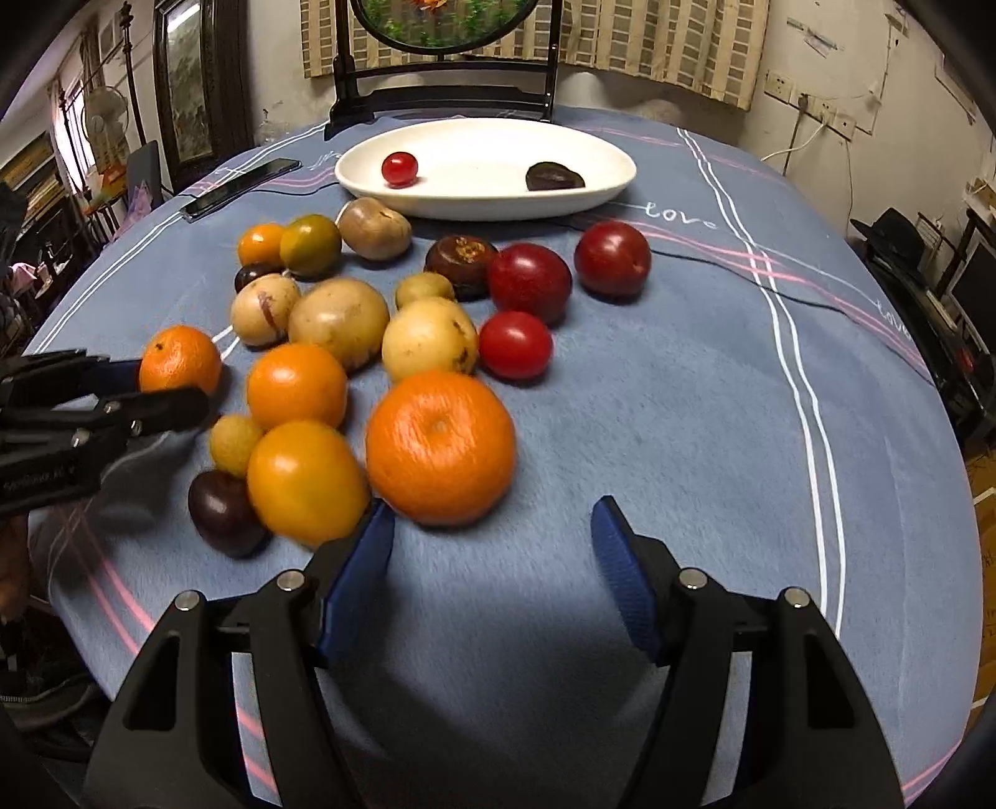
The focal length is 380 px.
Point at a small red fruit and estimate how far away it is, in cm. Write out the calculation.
Position in the image: (516, 343)
Edge pixels: (516, 311), (516, 379)
Span in pixels = 379 - 311 = 68 px
True span ≈ 2.7 cm
Distance = focal length * true span / span in pixels = 380 * 2.7 / 68 = 15.1 cm
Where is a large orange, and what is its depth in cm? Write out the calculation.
Position in the image: (441, 436)
Edge pixels: (441, 371), (441, 525)
Span in pixels = 525 - 371 = 154 px
True span ≈ 4.4 cm
Distance = focal length * true span / span in pixels = 380 * 4.4 / 154 = 10.9 cm
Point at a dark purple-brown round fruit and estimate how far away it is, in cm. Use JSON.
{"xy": [219, 506], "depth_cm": 9.4}
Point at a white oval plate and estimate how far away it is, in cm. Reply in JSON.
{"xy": [472, 161], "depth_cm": 31.2}
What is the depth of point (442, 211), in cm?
21.0
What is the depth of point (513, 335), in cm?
14.3
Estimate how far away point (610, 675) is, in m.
0.089
